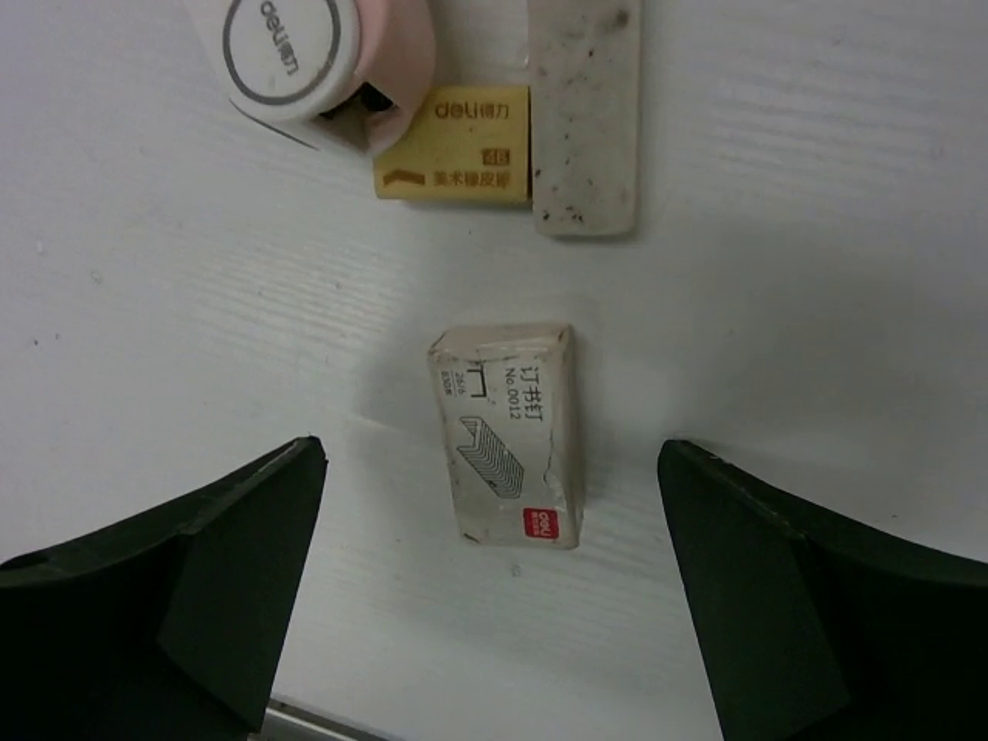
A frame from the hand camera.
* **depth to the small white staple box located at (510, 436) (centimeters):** 13.8
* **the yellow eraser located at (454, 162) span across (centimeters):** 2.7
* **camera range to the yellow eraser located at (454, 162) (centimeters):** 12.0
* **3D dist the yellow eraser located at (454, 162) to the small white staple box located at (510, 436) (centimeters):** 6.0
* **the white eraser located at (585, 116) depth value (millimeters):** 113
